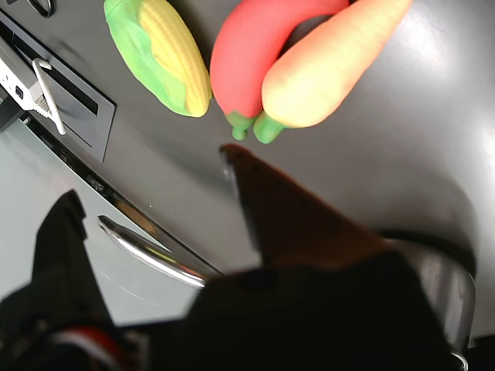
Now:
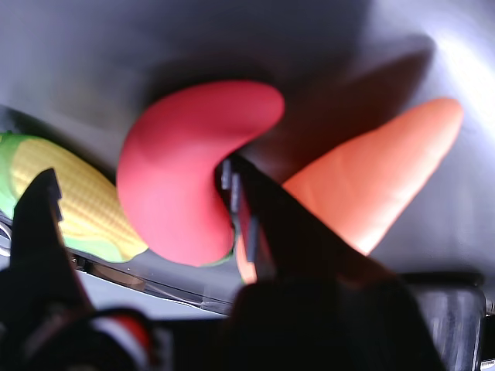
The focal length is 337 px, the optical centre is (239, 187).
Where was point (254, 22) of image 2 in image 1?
out of view
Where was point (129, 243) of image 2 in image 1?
[194, 96]
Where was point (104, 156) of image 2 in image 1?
[205, 26]
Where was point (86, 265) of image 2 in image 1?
[111, 196]
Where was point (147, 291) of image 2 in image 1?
[157, 241]
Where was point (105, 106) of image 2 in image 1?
out of view
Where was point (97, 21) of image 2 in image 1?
out of view
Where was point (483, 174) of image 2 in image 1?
[461, 77]
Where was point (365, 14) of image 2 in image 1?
out of view
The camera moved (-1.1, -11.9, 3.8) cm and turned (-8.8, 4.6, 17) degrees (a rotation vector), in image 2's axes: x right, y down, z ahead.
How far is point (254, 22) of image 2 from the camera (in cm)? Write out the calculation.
In image 1: out of view, so can't triangulate
Depth by eye: about 7.9 cm
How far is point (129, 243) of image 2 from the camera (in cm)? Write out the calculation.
In image 1: (194, 96)
Lens distortion: too large to triangulate
Depth by eye: about 18.2 cm
